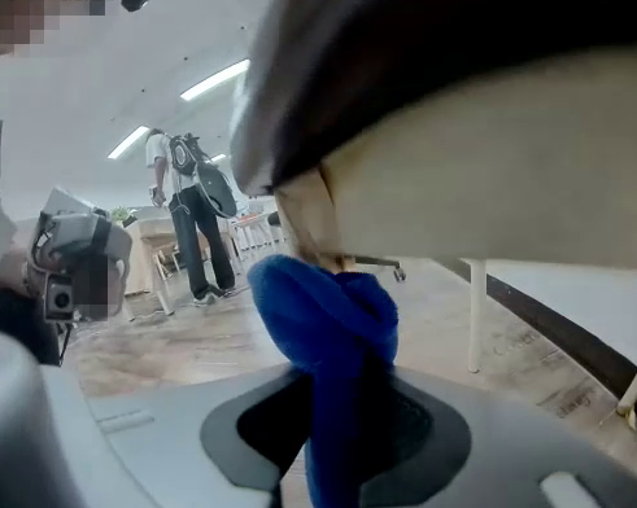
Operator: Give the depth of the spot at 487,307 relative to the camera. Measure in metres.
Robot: It's about 0.494 metres away.
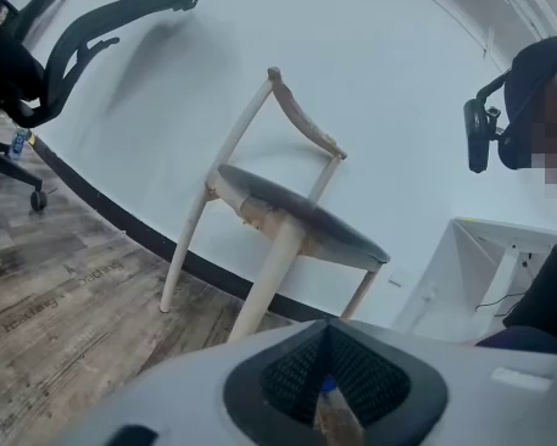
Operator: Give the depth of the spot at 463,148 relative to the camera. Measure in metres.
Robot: It's about 0.611 metres away.
